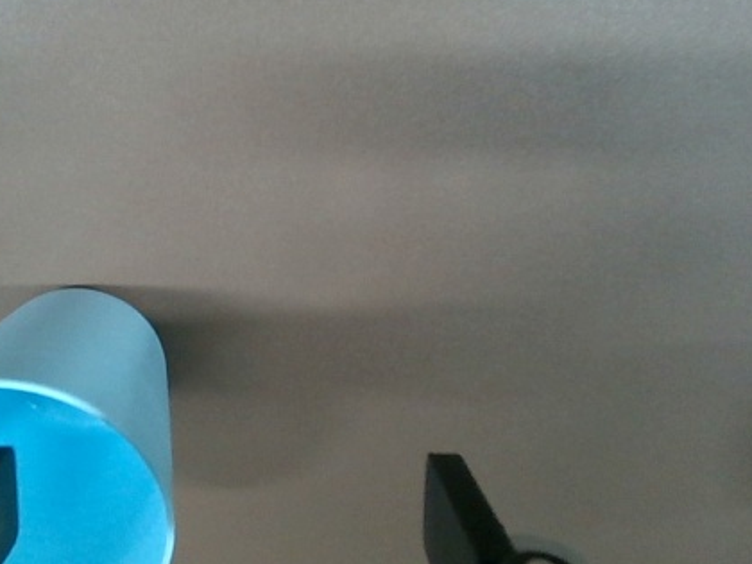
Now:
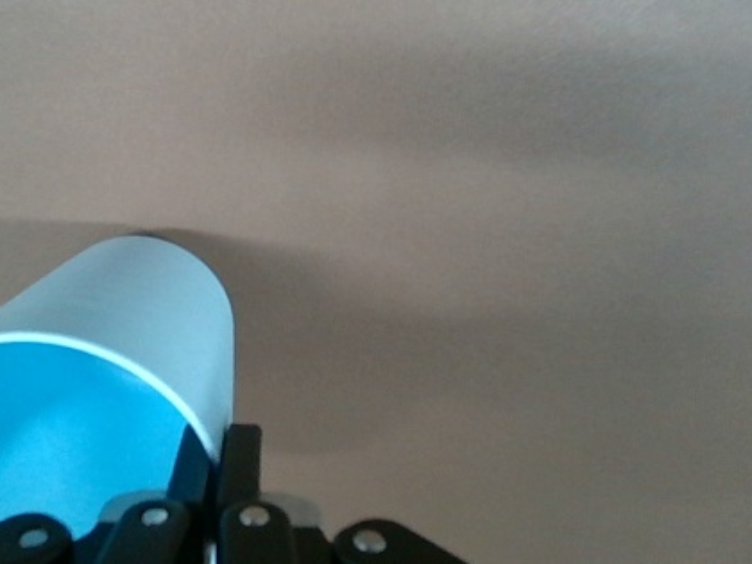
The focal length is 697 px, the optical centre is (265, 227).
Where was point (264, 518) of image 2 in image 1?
on the gripper
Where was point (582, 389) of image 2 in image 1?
[526, 408]
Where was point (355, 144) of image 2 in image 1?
[283, 187]
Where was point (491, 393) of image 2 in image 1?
[438, 418]
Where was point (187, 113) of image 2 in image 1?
[118, 169]
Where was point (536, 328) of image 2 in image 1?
[475, 352]
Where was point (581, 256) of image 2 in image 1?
[511, 281]
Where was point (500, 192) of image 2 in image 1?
[427, 224]
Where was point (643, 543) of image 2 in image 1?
[601, 554]
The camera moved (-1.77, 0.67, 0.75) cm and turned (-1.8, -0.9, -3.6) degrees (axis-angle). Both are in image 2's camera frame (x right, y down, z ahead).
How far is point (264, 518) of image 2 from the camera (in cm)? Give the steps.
In image 1: it moves with the camera, so can't triangulate
Estimated depth ≈ 11.9 cm
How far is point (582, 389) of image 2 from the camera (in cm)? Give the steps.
In image 1: (526, 408)
Lens distortion: small
With the camera's turn undone = (526, 408) rotated by (1.8, 0.9, 3.6) degrees = (525, 402)
Shift in x = 525 - 582 = -57 px
Pixels from centre = 525 - 265 = 260 px
Depth = (focal length · move right - pixels from centre · move ahead) / shift = (697 · (-1.77) - 260 · 0.75) / (-57) = (-1233.69 - 195) / (-57) = -1428.69 / (-57) = 25.1 cm
